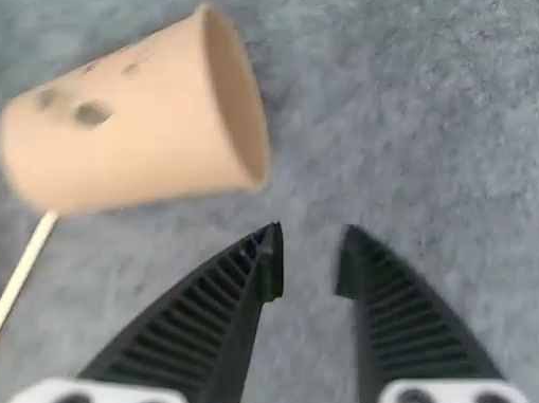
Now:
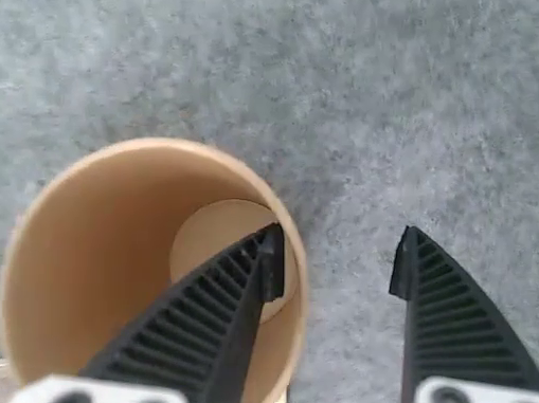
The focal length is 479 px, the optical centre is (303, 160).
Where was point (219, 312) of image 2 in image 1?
on the gripper
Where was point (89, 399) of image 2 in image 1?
on the gripper
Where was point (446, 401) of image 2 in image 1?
on the gripper
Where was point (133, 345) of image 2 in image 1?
on the gripper
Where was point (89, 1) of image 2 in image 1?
out of view
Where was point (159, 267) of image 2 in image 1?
out of view
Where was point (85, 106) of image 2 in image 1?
out of view
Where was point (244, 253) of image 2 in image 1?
on the gripper
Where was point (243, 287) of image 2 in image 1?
on the gripper
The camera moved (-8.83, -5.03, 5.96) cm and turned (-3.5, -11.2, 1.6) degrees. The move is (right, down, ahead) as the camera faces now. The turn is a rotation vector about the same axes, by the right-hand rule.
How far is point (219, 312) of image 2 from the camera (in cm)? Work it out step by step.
Same point in image 1: it moves with the camera, so can't triangulate
Estimated depth ≈ 9.9 cm
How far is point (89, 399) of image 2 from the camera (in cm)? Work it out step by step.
Same point in image 1: it moves with the camera, so can't triangulate
Estimated depth ≈ 7.3 cm
